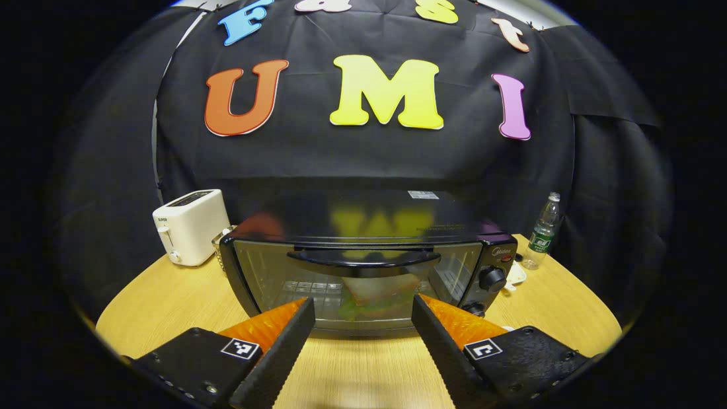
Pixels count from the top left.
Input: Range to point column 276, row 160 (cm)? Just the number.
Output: 52.6
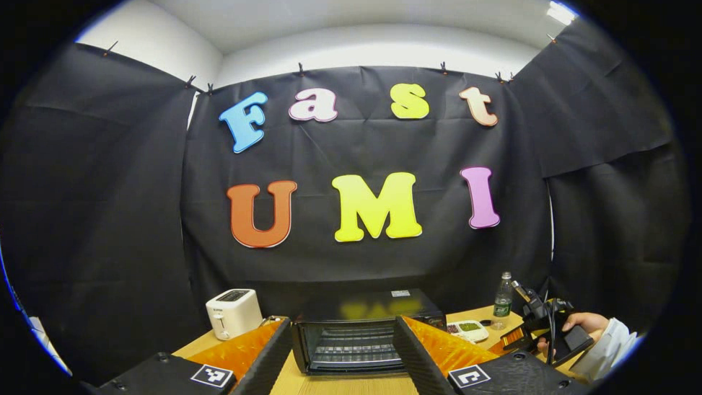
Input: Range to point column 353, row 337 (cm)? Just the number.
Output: 50.5
